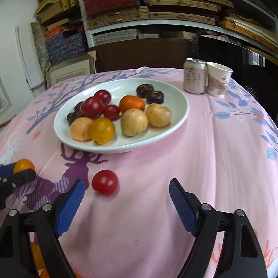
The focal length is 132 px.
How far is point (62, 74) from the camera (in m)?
1.10
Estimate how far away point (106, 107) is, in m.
0.23
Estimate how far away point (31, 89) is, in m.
1.07
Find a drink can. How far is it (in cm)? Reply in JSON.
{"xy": [194, 76], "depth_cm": 26.3}
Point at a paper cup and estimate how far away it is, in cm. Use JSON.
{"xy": [218, 79], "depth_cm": 23.6}
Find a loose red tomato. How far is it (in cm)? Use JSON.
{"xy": [104, 182], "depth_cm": 13.6}
